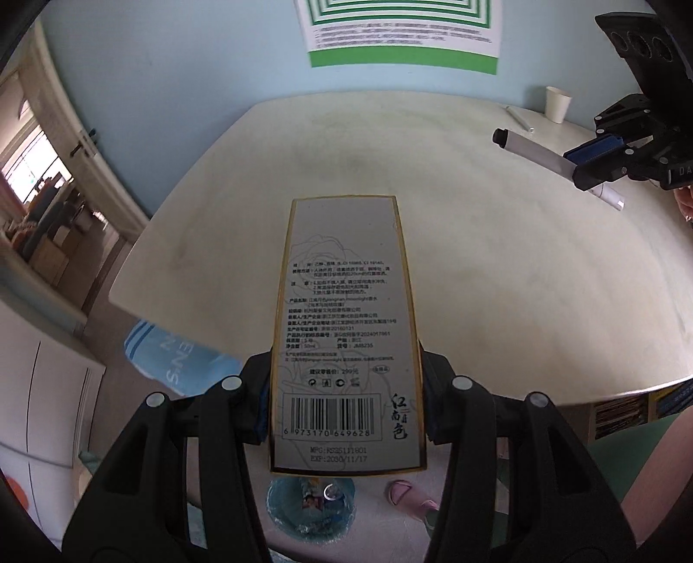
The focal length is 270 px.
(1) Hey, how wide's the white gold-edged carton?
(1) 0.032 m
(2) 0.048 m
Solution: 2
(2) Which of the white gold-edged carton and the white pen is the camera farther from?
(1) the white pen
(2) the white gold-edged carton
Solution: 1
(3) I'd like the distance from the camera to the pink slipper.
(1) 0.222 m
(2) 0.706 m
(3) 0.124 m
(4) 0.396 m
Solution: 2
